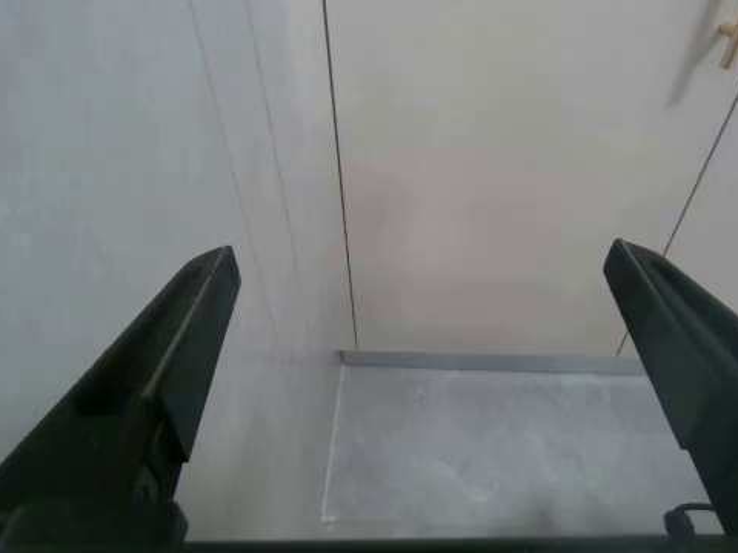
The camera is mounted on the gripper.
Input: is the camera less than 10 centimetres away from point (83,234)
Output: no
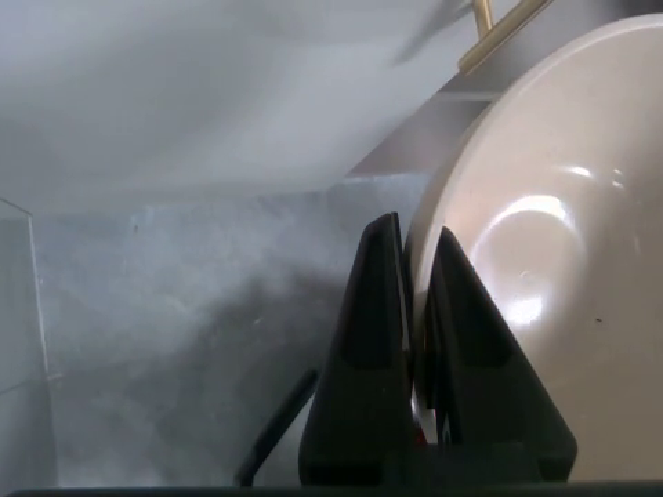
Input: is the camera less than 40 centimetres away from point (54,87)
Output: yes
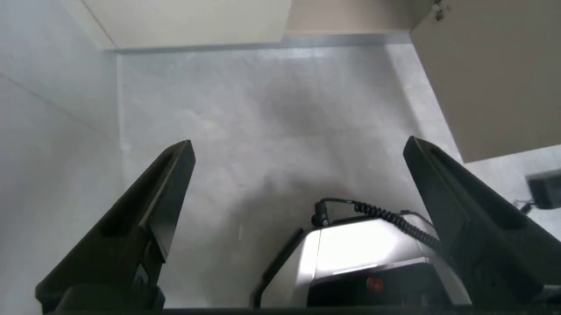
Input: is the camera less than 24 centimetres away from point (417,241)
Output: no
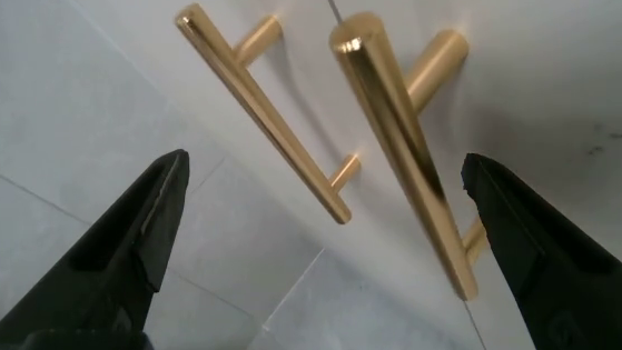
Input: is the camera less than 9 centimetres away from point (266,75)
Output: no
